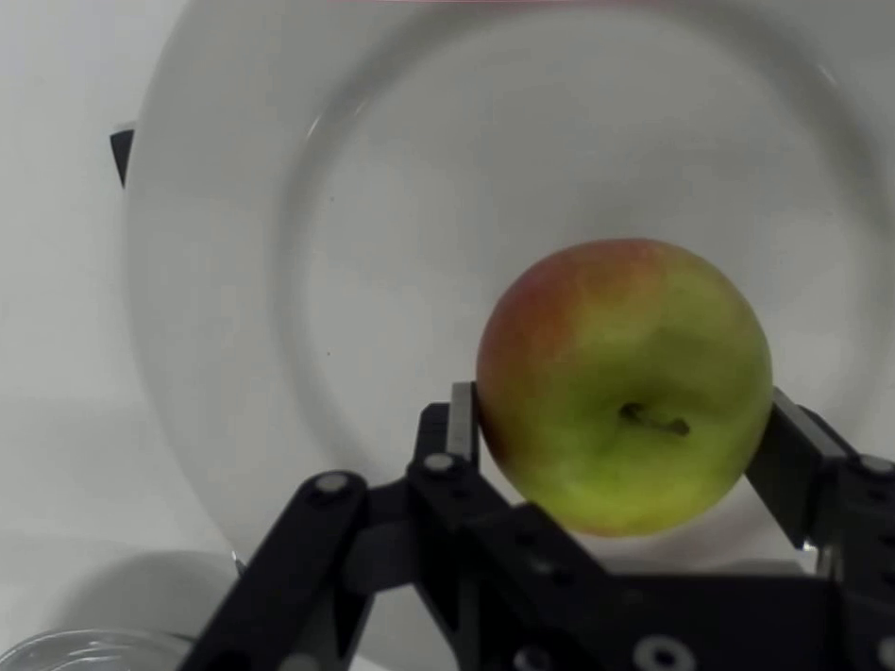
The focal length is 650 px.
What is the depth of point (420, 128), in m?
0.190
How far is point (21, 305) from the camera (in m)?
0.226
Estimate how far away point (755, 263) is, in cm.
18.6
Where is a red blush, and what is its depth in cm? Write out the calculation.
Location: (538, 317)
Endpoints: (476, 364), (642, 238)
Size in the image = sqrt((642 - 476)**2 + (364 - 238)**2) = 208 px
True size ~ 4.8 cm
Depth = focal length * true size / size in the image = 650 * 4.8 / 208 = 15.0 cm
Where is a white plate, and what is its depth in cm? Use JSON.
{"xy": [215, 246], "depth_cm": 19.4}
